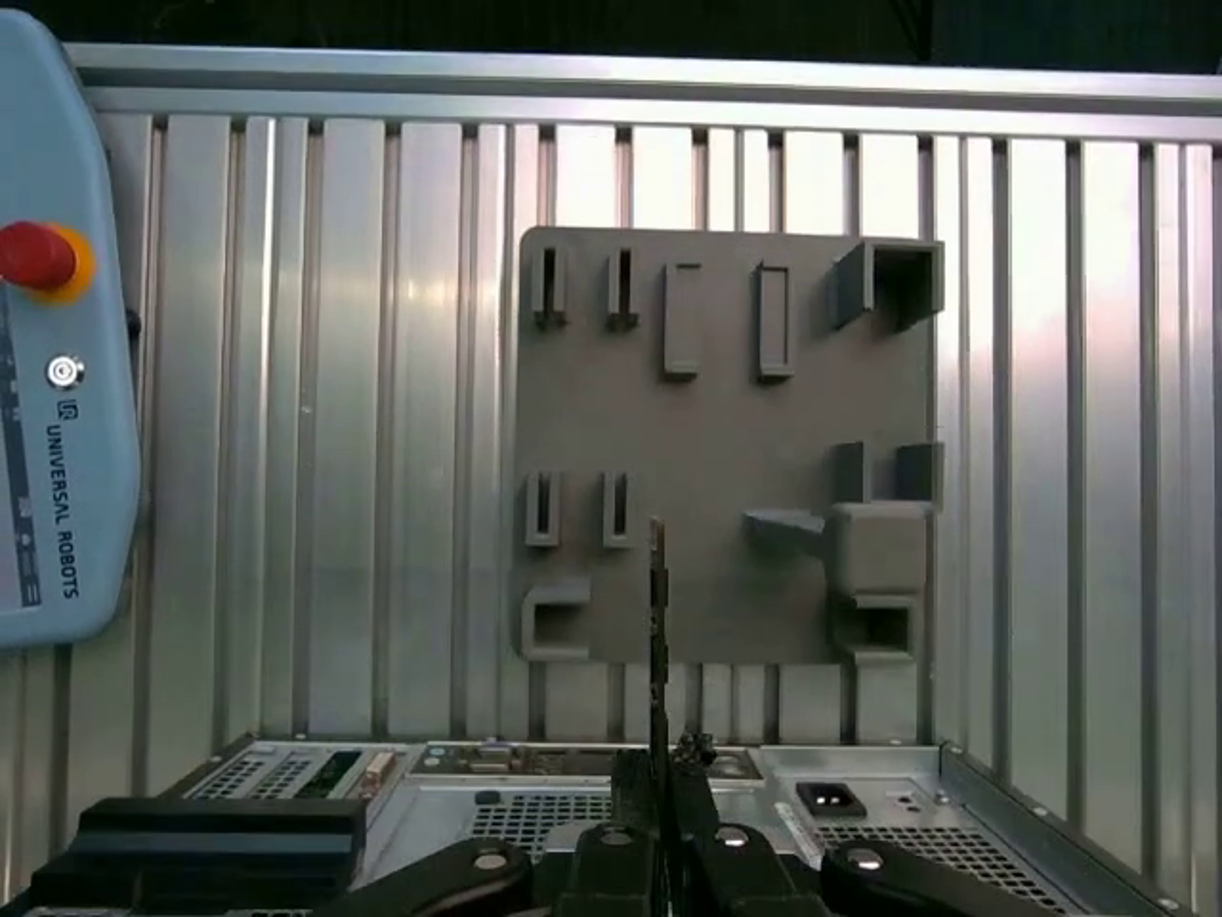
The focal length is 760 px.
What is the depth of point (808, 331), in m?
0.38
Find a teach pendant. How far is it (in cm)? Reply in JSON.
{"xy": [58, 325], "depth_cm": 34.0}
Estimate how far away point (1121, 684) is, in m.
0.39
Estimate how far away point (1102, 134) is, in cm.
39.4
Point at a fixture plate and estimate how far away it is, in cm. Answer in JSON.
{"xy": [726, 440], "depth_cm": 37.6}
